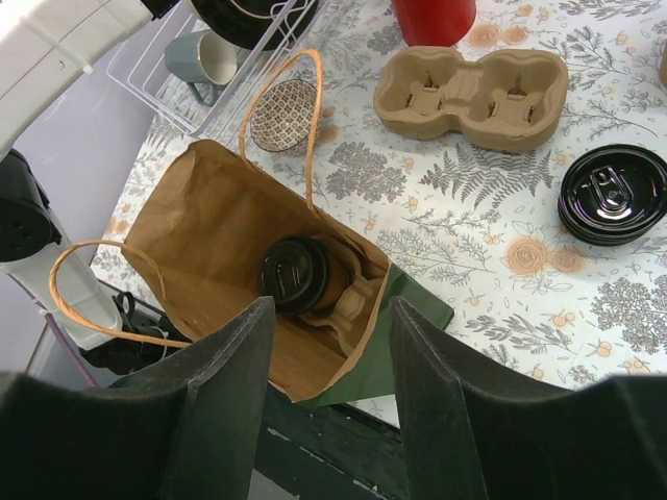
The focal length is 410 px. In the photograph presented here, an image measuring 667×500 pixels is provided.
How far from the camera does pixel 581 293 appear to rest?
0.431m

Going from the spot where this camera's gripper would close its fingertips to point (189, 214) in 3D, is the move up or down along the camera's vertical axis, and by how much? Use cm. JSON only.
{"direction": "up", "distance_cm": 5.6}

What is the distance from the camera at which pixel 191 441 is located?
6.5 centimetres

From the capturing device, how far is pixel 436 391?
79 millimetres

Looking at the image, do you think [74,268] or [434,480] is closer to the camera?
[434,480]

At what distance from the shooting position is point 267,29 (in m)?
0.632

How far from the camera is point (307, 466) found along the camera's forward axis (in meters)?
0.508

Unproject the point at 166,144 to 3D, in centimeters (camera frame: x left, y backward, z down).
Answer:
(32.1, -78.1, -21.2)

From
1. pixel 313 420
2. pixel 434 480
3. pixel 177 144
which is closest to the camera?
pixel 434 480

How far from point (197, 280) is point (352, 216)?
0.248 metres

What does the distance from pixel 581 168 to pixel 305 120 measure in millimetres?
390

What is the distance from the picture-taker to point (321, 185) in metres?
0.604

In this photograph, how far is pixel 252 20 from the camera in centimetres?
62.1

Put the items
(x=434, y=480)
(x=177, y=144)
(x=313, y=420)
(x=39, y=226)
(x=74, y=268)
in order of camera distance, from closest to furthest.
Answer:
(x=434, y=480), (x=39, y=226), (x=74, y=268), (x=313, y=420), (x=177, y=144)

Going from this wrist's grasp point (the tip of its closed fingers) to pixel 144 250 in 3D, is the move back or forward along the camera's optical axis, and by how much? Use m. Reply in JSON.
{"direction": "forward", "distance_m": 0.198}

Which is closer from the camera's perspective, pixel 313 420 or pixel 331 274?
pixel 331 274

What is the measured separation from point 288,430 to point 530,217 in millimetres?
400

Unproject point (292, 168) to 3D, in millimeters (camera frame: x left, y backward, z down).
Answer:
(64, -636, -134)

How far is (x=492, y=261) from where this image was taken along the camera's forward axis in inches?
18.78

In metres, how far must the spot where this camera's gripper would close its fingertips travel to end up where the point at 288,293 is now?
0.290

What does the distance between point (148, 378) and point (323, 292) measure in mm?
359

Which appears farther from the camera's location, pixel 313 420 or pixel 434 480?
pixel 313 420

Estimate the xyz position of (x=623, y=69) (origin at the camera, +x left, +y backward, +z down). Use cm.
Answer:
(-33.5, -46.8, -21.5)

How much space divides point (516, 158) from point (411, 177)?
0.130 m

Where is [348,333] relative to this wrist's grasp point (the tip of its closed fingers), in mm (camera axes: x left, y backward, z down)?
(-19, -332, 74)

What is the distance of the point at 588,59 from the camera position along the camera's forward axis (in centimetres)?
48.8

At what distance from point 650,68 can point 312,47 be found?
475mm
